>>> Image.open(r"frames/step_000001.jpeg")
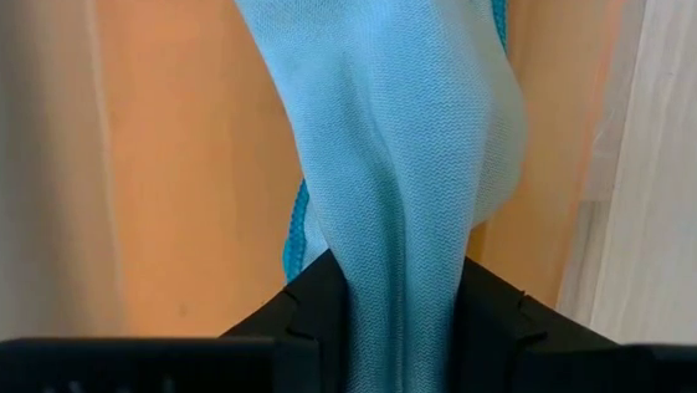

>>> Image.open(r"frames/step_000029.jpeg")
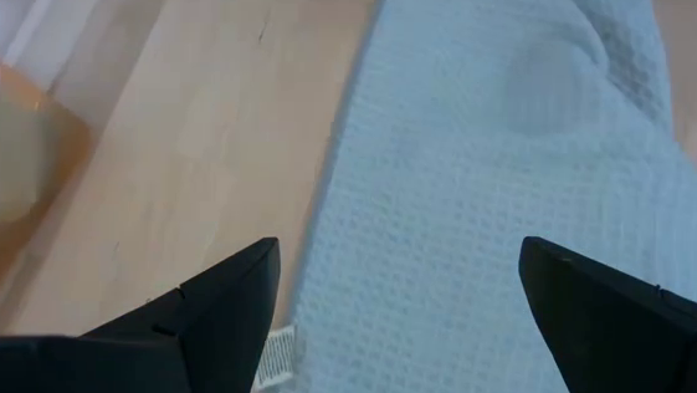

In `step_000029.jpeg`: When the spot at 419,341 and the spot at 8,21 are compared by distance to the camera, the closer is the spot at 419,341.
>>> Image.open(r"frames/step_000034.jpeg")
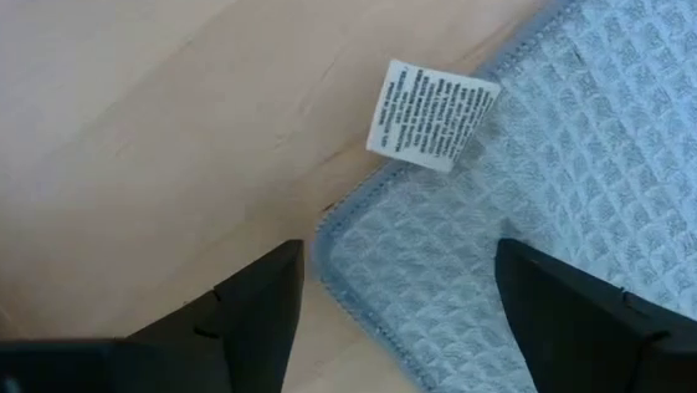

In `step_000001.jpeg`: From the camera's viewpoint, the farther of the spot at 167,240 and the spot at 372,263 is the spot at 167,240.
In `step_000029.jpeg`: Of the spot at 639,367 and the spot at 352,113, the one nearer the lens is the spot at 639,367.
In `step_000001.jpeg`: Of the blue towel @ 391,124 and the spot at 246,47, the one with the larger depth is the spot at 246,47.
